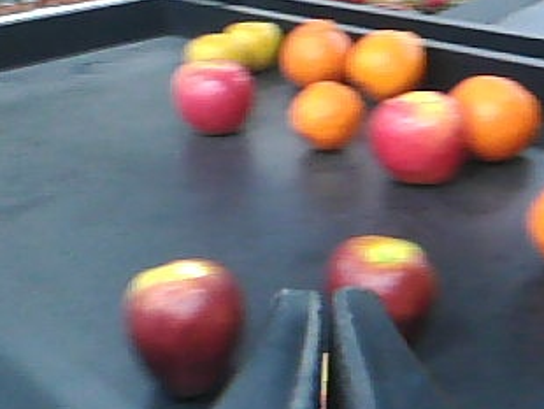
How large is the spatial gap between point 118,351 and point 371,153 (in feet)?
1.371

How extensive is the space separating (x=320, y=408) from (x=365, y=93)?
3.442 ft

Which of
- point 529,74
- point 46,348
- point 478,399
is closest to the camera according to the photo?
point 46,348

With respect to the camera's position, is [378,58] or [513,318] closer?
[513,318]

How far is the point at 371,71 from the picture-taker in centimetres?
107.7

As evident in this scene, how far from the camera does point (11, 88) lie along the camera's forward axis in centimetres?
128.0

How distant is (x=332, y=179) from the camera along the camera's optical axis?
2.949 feet

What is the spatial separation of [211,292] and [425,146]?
34.4 cm

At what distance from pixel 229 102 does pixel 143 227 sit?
24.0 cm

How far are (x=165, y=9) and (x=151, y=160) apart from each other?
2.045 ft

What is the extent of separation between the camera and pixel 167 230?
2.681 ft

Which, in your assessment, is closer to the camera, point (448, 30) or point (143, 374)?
point (143, 374)

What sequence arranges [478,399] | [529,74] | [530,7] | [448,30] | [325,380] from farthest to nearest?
1. [530,7]
2. [448,30]
3. [529,74]
4. [478,399]
5. [325,380]

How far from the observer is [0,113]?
3.862 feet

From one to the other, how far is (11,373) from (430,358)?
27.1 cm

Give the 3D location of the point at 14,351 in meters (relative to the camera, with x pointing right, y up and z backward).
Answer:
(-0.150, -0.085, -0.527)

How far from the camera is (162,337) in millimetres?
552

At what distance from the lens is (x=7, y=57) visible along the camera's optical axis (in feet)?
4.530

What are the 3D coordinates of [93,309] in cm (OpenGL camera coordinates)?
(-13.9, -8.1, -69.6)

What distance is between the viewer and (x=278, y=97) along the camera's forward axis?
1172mm

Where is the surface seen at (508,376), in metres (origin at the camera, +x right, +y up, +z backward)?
(0.156, -0.114, -0.581)

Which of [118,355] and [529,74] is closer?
[118,355]

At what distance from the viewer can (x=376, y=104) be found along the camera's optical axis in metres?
1.096
